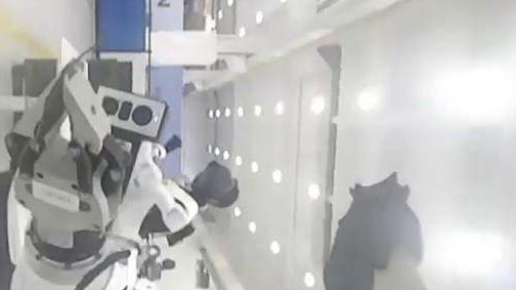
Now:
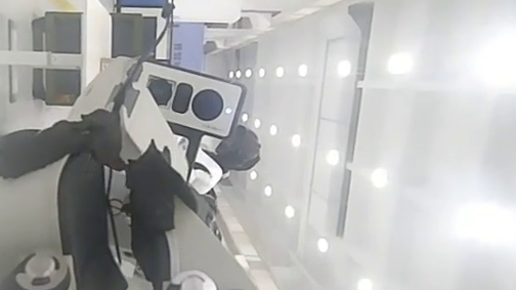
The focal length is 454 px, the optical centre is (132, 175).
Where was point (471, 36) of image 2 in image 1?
[432, 72]
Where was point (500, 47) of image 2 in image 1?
[459, 81]
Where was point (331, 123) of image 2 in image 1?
[309, 158]
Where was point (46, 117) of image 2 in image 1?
hidden
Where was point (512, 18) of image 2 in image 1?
[468, 55]
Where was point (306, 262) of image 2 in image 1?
out of view
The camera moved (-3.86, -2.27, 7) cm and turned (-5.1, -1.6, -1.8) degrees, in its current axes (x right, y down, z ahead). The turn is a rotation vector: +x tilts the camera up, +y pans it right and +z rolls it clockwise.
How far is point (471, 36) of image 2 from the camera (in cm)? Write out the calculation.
Same point in image 1: (432, 72)
Lens distortion: small
Without the rotation = (432, 72) rotated by (5.1, 1.6, 1.8) degrees = (462, 36)
Shift in x = 462 - 471 = -9 px, too small to triangulate
Depth by eye ≈ 460.2 cm
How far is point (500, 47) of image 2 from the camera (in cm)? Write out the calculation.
Same point in image 1: (459, 81)
Lens distortion: small
Without the rotation = (459, 81) rotated by (5.1, 1.6, 1.8) degrees = (490, 47)
Shift in x = 490 - 500 = -10 px
Pixels from centre = 490 - 132 = 358 px
Depth = (focal length * move right - pixels from centre * move ahead) / shift = (454 * (-3.86) - 358 * 7) / (-10) = (-1752.44 - 2506) / (-10) = -4258.44 / (-10) = 425.8 cm
